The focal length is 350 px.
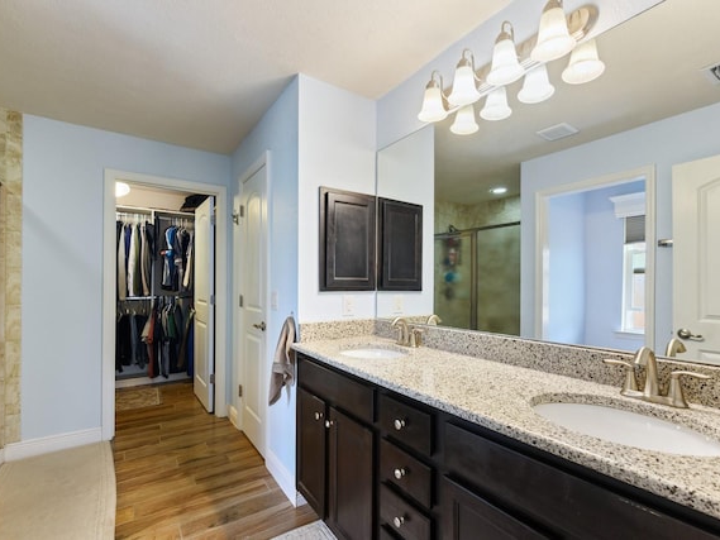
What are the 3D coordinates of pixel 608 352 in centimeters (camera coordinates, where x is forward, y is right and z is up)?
(116, 83, -28)

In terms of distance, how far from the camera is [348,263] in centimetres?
210

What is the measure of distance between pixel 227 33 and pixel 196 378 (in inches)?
124

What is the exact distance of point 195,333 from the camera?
12.3 ft

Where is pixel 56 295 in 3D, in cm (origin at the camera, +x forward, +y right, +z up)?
(257, -216, -18)

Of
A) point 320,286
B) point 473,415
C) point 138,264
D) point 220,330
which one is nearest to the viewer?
point 473,415

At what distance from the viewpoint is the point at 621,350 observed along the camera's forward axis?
115 cm

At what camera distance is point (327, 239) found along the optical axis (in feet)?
6.64

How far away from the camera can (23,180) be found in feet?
8.13

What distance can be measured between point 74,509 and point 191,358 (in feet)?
7.70

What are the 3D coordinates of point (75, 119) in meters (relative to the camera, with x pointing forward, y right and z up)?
(2.54, -2.00, 1.06)

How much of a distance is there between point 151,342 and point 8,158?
2145 millimetres

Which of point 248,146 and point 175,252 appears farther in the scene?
point 175,252

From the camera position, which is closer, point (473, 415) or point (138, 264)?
point (473, 415)

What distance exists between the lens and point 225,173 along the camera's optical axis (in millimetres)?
3242

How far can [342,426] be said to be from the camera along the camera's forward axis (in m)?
1.48

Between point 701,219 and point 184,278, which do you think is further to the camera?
point 184,278

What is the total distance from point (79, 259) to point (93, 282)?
19 cm

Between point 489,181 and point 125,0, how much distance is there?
170 centimetres

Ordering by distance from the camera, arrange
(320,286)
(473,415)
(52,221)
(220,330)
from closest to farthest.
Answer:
(473,415) → (320,286) → (52,221) → (220,330)

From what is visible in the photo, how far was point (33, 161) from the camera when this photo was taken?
251cm

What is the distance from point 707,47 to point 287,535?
245 centimetres

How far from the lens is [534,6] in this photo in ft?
4.48
